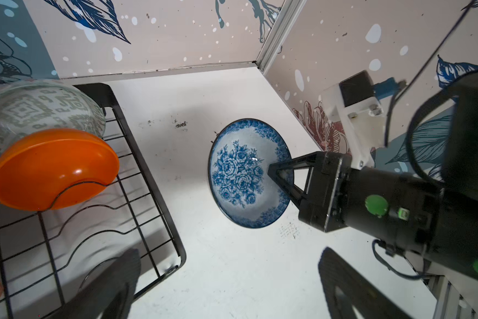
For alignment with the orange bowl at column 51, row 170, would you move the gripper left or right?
left

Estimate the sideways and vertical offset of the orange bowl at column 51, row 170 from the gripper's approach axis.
left by 8.2 inches, down by 1.2 inches

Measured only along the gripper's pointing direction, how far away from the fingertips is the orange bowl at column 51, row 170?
~4.9 inches

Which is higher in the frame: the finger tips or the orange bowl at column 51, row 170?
the orange bowl at column 51, row 170

